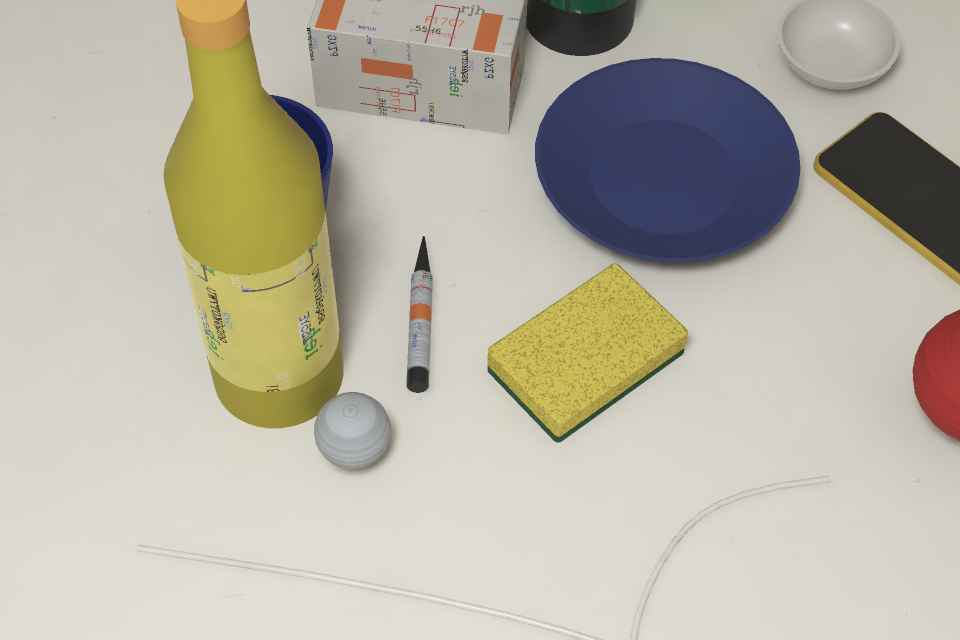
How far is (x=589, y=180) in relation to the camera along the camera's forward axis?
1.013 meters

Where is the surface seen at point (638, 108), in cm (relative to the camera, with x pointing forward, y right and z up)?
(104.3, 10.3, 13.8)

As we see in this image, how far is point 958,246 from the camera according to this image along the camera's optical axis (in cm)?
98.1

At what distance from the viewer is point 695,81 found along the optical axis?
1042 mm

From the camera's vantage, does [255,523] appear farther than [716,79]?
No

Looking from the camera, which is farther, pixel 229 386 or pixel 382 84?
pixel 382 84

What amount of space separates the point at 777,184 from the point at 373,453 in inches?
12.33

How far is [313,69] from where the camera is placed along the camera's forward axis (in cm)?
102.2

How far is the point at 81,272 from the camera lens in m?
0.976

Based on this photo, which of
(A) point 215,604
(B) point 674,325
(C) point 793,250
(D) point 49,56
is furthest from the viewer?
(D) point 49,56

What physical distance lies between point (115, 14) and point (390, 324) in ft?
1.059

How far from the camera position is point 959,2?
1.110 meters

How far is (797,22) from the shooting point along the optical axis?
107.9 centimetres

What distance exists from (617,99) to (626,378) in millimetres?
220

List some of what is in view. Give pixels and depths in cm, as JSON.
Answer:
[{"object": "bowl", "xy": [838, 42], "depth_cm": 108.3}, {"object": "bottle", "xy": [252, 230], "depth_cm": 76.2}]

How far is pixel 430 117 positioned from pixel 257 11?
0.158 metres

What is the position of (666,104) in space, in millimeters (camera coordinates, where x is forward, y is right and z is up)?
(1044, 122, 141)

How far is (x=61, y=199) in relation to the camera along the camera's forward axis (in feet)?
3.305
